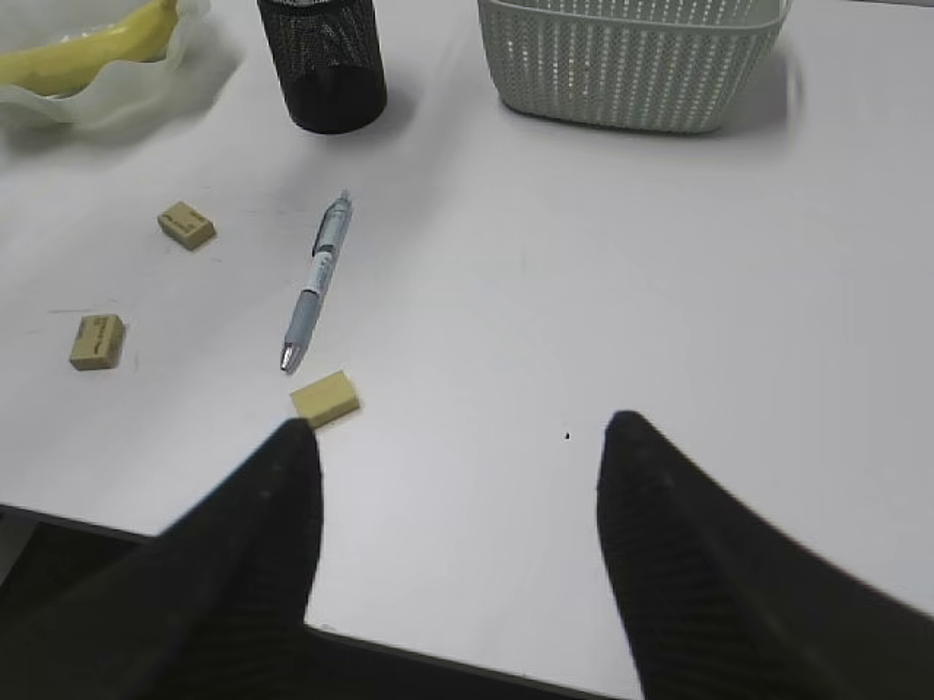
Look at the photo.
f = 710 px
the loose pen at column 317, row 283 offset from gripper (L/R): 8.0 centimetres to the left.
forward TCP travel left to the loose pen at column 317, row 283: 29.3 centimetres.
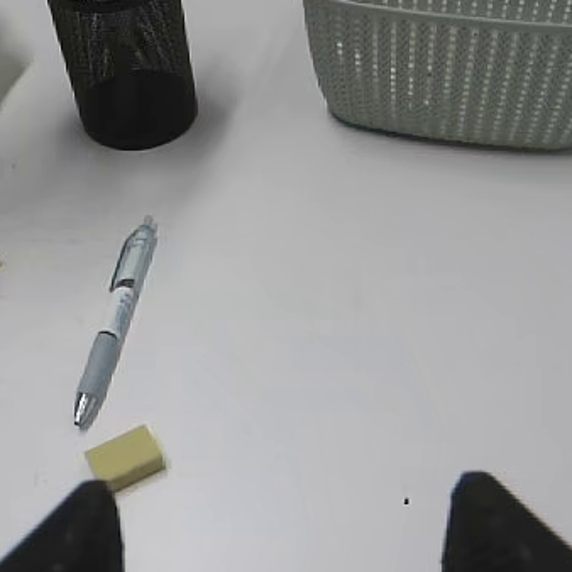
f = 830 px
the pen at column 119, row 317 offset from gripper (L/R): 7.9 centimetres to the left.
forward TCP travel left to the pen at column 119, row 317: 29.8 centimetres.
